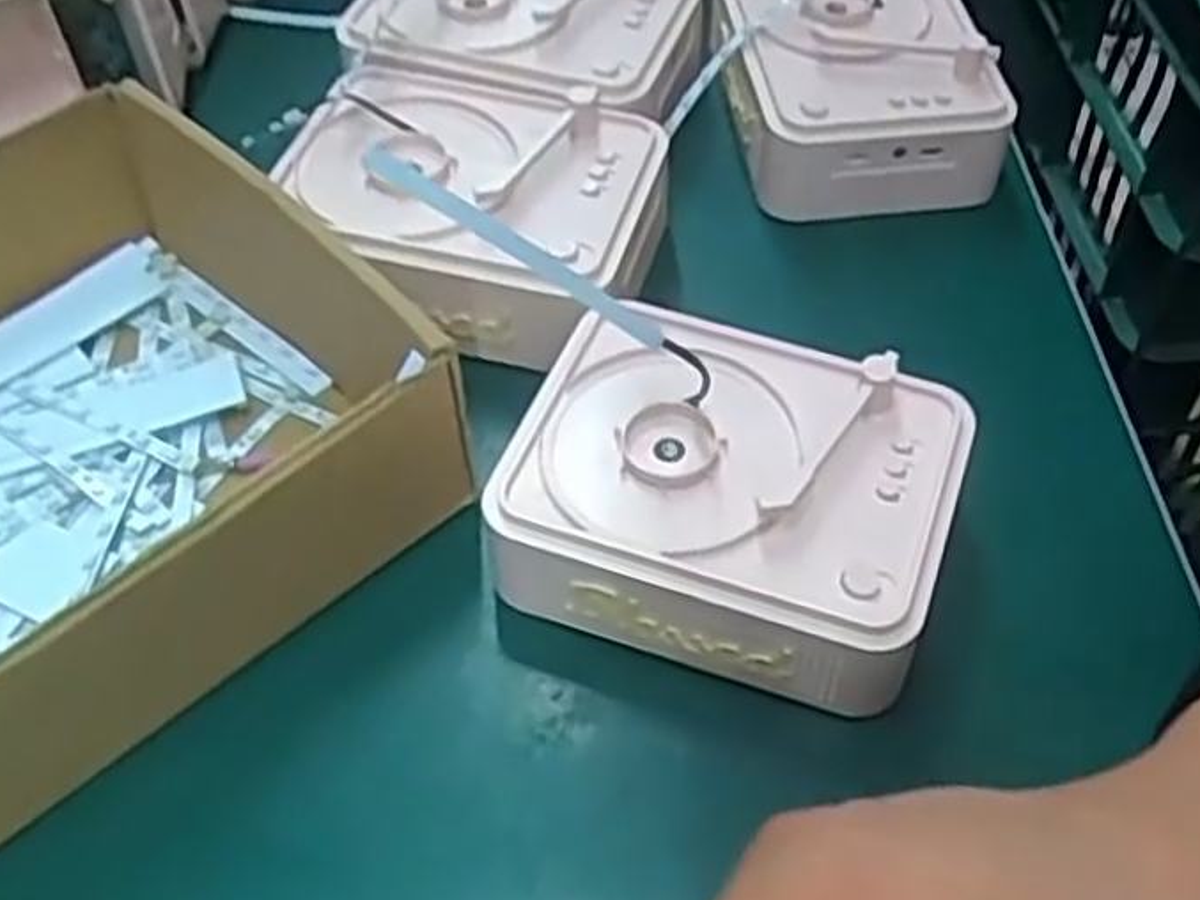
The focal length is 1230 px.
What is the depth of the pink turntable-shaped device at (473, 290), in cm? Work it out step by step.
Edge pixels: (366, 64), (624, 296)
Physical size ≈ 12.3 cm
Apparent size = √((624 − 366)² + (296 − 64)²) = 347 px
Depth = focal length × physical size ÷ apparent size = 1230 × 12.3 ÷ 347 = 43.6 cm
